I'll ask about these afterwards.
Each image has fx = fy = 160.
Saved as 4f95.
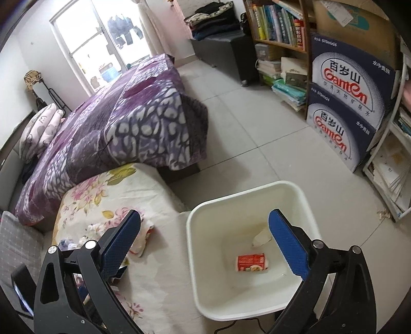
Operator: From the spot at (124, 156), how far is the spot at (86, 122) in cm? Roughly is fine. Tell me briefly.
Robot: It's about 40 centimetres.
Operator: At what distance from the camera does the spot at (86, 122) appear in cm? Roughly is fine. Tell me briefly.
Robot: That's 60 centimetres.
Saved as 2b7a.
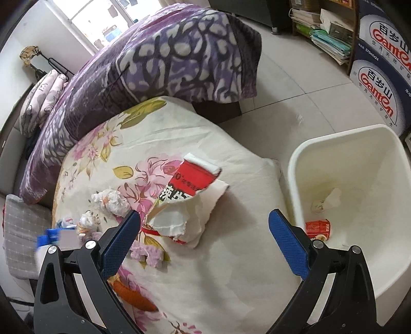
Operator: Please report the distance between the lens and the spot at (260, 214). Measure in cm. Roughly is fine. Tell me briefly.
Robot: The depth is 15 centimetres.
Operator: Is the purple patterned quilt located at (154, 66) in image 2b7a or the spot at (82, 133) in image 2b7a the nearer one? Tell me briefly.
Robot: the purple patterned quilt located at (154, 66) in image 2b7a
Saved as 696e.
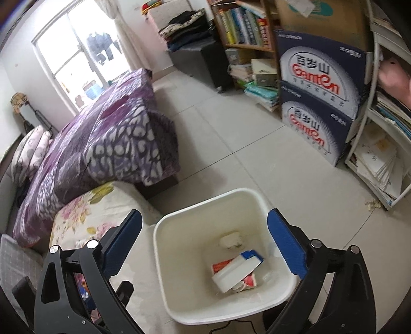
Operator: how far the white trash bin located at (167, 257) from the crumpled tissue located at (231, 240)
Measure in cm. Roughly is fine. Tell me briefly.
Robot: My estimate is 19 centimetres.
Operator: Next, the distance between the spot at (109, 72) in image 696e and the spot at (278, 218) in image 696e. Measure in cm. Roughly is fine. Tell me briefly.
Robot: Roughly 275 centimetres in a straight line.
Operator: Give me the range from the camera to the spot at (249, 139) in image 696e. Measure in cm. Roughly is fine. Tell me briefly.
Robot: Roughly 73 centimetres.
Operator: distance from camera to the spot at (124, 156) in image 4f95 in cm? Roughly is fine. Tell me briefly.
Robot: The spot at (124, 156) in image 4f95 sits about 47 centimetres away.
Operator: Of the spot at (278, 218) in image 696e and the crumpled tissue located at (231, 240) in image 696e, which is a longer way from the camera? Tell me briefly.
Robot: The more distant is the crumpled tissue located at (231, 240) in image 696e.
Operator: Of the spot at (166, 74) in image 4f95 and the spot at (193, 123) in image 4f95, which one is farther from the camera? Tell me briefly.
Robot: My answer is the spot at (166, 74) in image 4f95.
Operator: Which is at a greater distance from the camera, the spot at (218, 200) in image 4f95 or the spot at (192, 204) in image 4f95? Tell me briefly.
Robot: The spot at (192, 204) in image 4f95.
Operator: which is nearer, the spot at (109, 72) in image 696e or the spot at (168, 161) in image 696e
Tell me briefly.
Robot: the spot at (168, 161) in image 696e
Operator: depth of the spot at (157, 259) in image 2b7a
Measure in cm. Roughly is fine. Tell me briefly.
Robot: Roughly 15 centimetres.
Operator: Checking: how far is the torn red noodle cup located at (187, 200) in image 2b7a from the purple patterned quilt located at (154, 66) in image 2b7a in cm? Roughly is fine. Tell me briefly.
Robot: ~30 centimetres
